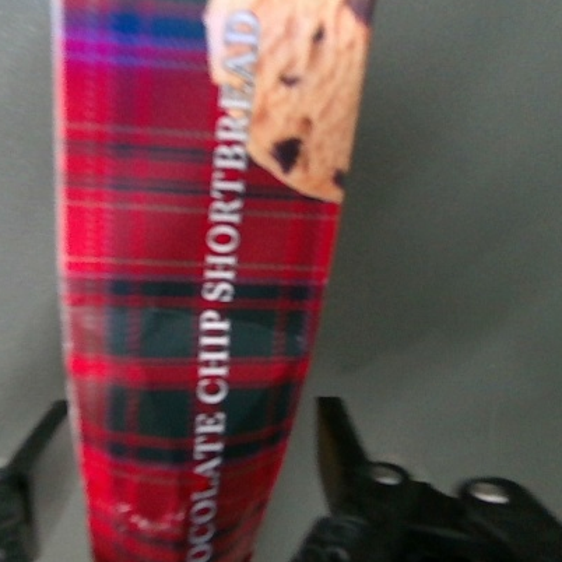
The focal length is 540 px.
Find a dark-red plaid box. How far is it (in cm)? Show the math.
Location: (188, 214)
Edges: (59, 248), (334, 248)
Apparent size = 334 − 59 = 275 px
Actual size ≈ 5.2 cm
Depth = focal length × actual size ÷ apparent size = 540 × 5.2 ÷ 275 = 10.2 cm
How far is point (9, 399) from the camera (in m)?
0.178
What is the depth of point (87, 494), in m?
0.121
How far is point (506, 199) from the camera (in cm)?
17.5
